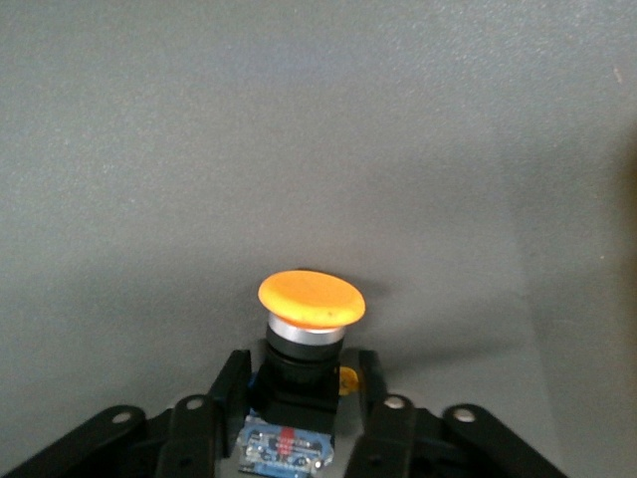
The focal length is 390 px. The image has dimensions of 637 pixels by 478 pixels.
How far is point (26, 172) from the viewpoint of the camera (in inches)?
6.21

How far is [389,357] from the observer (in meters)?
0.168

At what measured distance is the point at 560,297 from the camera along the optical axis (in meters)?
0.160

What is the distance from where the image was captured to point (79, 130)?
154 mm

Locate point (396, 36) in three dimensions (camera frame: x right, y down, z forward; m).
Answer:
(0.028, -0.077, 0.143)

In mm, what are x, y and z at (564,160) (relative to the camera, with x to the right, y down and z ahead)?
(96, -31, 150)

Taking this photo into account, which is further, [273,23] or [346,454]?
[346,454]

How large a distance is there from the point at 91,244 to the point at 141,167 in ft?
0.133

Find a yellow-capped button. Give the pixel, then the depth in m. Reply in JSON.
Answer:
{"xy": [310, 299], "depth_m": 0.137}

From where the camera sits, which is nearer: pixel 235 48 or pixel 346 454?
pixel 235 48

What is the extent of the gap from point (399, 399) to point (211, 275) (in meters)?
0.091

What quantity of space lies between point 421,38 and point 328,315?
108 mm

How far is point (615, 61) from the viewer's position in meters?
0.142

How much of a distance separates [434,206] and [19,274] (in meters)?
0.180

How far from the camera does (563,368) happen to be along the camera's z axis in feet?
0.546

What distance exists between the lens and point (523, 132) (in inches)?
5.85

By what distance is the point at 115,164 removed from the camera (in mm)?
156
